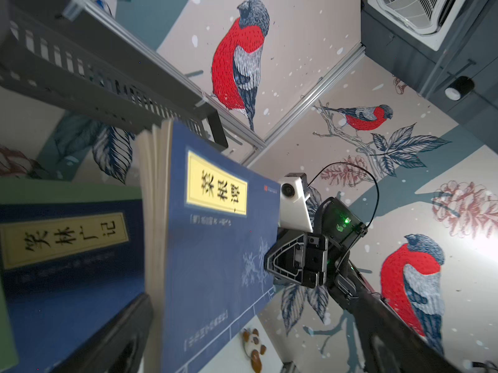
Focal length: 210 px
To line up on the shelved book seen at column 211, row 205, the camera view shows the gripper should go up.
